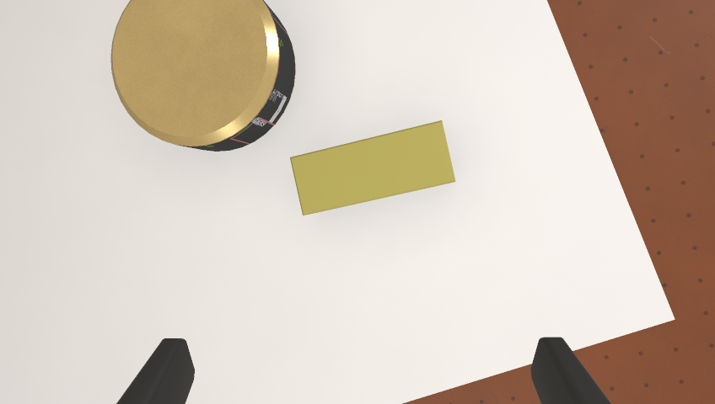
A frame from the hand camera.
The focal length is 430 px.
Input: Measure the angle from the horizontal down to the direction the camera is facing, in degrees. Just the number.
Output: 82
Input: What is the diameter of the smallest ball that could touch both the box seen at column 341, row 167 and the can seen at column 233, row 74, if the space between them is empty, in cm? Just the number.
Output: 2
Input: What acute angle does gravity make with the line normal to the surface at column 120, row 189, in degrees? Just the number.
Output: 0
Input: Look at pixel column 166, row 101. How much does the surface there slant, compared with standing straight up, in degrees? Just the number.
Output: 90
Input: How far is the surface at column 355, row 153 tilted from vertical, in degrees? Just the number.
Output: 90
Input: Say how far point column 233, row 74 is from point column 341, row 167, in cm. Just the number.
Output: 7
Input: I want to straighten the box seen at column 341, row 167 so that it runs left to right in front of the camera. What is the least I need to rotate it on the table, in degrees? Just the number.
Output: 13
